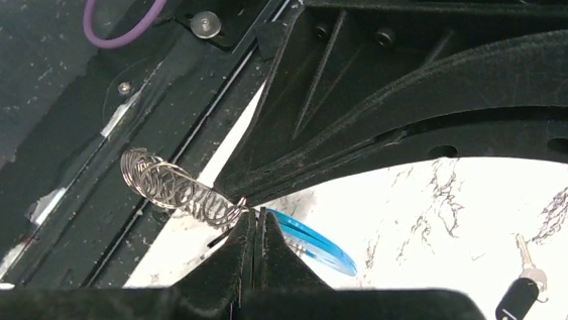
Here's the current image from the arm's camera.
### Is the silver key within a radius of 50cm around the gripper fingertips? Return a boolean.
True

